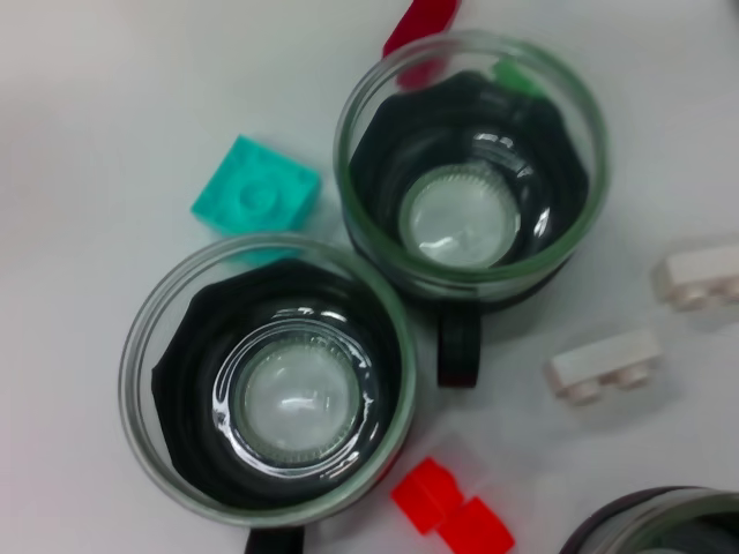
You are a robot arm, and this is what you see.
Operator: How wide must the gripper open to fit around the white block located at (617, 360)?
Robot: about 1.4 centimeters
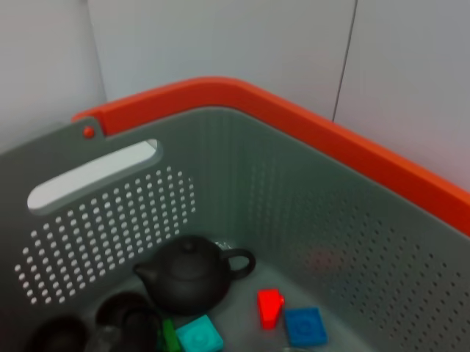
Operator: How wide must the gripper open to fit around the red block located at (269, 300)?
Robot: about 1.9 centimeters
